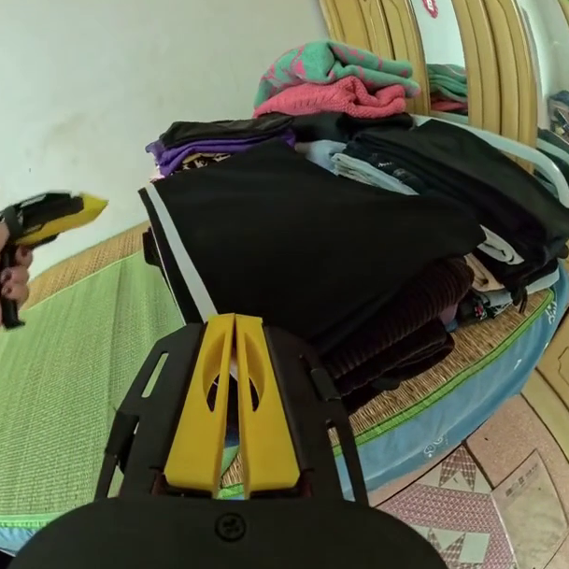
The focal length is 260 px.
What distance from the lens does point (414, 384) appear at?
299 mm

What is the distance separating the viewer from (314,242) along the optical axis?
0.23 m

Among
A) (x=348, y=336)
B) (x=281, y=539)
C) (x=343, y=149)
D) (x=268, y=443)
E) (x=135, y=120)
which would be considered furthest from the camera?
(x=135, y=120)

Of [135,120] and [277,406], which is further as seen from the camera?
[135,120]

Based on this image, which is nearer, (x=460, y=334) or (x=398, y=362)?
(x=398, y=362)

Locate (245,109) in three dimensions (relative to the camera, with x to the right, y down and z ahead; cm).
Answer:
(-11.7, -65.9, 87.7)

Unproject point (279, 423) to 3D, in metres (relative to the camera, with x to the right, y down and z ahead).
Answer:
(0.000, 0.040, 0.069)

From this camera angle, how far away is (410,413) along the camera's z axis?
275mm

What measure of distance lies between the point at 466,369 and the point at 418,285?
198 mm

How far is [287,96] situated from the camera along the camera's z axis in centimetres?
62.7

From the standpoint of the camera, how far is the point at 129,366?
1.287ft

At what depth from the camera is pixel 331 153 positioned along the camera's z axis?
575 millimetres

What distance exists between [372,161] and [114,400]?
60.8 cm

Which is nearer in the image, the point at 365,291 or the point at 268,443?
the point at 268,443

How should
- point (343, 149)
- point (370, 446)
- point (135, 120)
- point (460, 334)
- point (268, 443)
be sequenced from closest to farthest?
1. point (268, 443)
2. point (370, 446)
3. point (460, 334)
4. point (343, 149)
5. point (135, 120)

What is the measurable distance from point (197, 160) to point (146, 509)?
0.57 m

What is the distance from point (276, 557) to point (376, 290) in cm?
18.0

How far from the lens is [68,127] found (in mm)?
660

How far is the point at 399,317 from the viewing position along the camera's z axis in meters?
0.20

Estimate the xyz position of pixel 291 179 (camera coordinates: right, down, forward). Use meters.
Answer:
(0.011, -0.128, 0.314)

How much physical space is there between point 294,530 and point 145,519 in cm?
3.1

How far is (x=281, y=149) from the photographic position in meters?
0.38

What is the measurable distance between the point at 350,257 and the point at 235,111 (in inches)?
36.62
